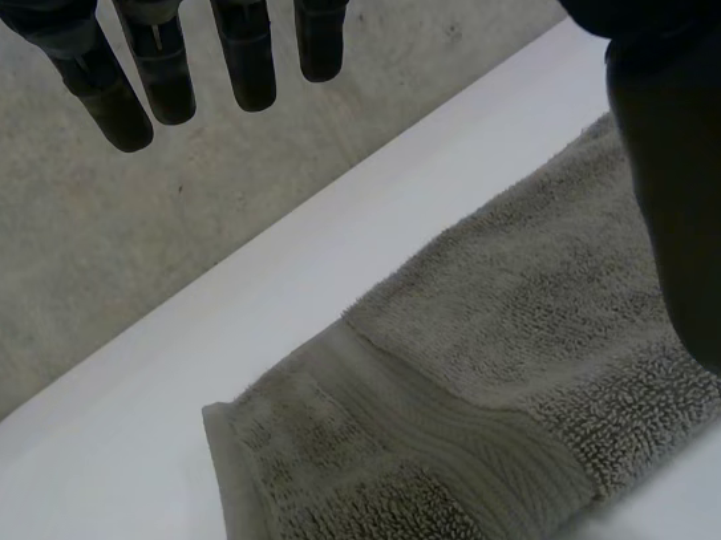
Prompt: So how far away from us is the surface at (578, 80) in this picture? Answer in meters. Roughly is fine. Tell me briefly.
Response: Approximately 0.52 m.

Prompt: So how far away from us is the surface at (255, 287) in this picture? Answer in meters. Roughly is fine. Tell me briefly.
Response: Approximately 0.50 m.

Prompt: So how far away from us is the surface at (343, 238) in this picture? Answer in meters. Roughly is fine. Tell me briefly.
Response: Approximately 0.48 m.

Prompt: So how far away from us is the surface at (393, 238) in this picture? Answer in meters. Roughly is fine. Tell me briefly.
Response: Approximately 0.42 m.

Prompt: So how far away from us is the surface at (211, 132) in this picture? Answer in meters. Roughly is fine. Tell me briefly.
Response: Approximately 0.61 m.

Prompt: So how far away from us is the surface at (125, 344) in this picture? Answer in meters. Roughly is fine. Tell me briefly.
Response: Approximately 0.57 m.

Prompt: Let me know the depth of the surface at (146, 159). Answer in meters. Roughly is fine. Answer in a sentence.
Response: The camera is 0.59 m from the surface at (146, 159).

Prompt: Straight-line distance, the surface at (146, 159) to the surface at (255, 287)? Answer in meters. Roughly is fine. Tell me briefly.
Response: roughly 0.22 m

